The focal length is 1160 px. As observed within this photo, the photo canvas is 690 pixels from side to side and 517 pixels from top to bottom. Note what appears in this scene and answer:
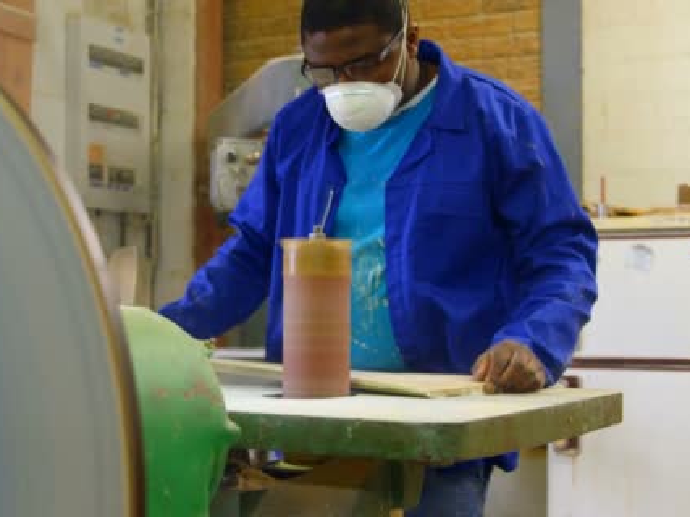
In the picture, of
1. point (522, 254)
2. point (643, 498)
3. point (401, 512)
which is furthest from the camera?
point (643, 498)

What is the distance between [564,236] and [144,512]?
1.24 metres

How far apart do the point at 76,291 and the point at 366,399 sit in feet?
2.37

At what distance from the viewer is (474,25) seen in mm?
4978

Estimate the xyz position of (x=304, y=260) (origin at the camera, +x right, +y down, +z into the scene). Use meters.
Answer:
(-0.05, 0.00, 1.30)

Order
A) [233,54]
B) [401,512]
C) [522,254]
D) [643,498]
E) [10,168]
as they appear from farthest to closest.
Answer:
[233,54]
[643,498]
[522,254]
[401,512]
[10,168]

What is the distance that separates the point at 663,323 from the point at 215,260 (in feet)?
7.45

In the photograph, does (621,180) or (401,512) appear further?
(621,180)

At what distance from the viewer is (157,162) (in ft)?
16.8

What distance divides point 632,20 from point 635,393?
1645 mm

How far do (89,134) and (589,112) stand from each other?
79.4 inches

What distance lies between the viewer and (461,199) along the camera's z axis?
5.73 ft

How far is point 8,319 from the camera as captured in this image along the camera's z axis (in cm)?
59

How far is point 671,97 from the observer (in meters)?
4.64

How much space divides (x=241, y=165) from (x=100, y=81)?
659 millimetres

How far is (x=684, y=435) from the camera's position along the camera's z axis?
12.6 ft

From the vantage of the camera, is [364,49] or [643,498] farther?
[643,498]

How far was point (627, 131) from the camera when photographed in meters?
4.69

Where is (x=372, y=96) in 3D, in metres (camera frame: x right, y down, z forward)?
(0.04, -0.25, 1.78)

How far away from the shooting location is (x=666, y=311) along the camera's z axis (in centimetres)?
385

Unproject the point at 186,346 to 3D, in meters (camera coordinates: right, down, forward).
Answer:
(-0.12, 0.07, 0.86)

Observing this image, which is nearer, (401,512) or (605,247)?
(401,512)

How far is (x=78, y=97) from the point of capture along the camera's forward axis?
4532 millimetres
